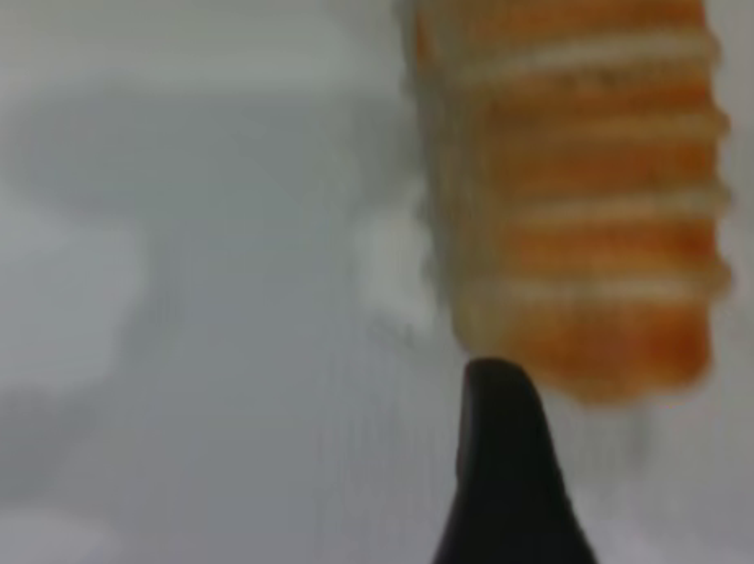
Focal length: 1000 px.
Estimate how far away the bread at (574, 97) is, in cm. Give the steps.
True span ~ 6.5 cm
Edge pixels: (417, 111), (714, 86)
Span in the image = sqrt((714 - 417)**2 + (111 - 86)**2) = 298 px
Distance from the camera = focal length * true span / span in the image = 1000 * 6.5 / 298 = 21.8 cm
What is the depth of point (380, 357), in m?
0.240
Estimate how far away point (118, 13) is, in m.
0.236
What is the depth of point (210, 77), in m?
0.238
